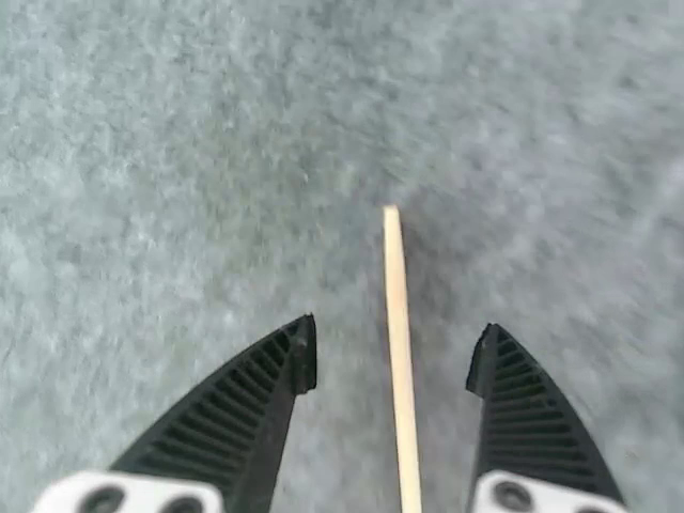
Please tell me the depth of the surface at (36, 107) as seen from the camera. 17.3 centimetres.
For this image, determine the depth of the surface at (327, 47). 14.8 centimetres.
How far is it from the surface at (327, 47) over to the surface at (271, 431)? 11.2 centimetres.
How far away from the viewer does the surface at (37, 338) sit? 17.3 centimetres.
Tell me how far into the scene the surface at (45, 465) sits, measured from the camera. 17.4 centimetres.
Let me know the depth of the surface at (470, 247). 13.9 centimetres.
